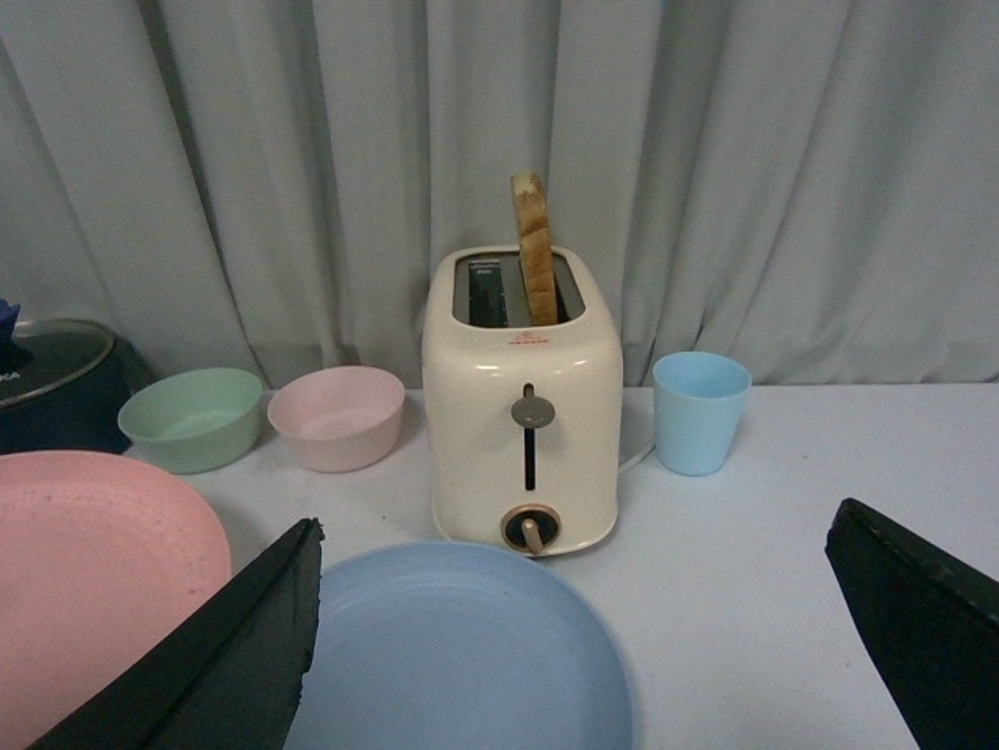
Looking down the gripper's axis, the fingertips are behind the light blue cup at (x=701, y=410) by 12.6 in.
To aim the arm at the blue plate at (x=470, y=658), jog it 1.0 in left and 10.0 in down.
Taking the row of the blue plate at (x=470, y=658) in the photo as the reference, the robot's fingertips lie above it.
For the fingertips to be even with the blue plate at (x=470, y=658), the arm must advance 6.3 in.
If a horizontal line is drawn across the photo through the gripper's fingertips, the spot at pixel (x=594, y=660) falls below it.
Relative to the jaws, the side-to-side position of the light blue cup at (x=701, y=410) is 5.6 in right.
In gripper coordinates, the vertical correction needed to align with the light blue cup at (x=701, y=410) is 7.2 in down.
